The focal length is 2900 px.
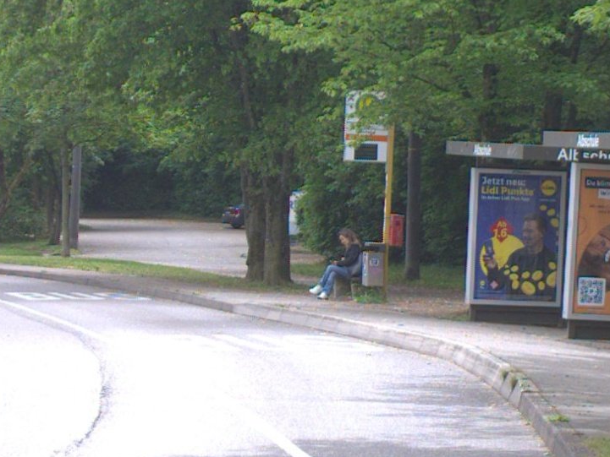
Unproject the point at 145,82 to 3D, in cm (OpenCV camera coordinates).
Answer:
(-334, -305, 6065)

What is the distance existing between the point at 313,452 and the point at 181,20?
117 ft

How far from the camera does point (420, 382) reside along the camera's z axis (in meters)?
26.4

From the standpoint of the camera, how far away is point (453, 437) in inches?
793

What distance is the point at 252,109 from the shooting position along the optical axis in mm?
56963

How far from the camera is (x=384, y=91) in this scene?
4752 centimetres

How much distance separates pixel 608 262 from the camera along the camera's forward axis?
114 feet

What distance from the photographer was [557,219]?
39975 mm

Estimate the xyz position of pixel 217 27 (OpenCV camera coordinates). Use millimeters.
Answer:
(-1651, -3780, 54828)

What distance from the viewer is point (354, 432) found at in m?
20.4

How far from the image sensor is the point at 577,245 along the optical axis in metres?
40.0

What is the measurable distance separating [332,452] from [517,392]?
639 centimetres

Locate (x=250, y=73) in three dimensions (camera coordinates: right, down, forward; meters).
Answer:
(-1.03, -2.89, 54.14)

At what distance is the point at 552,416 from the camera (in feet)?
70.2
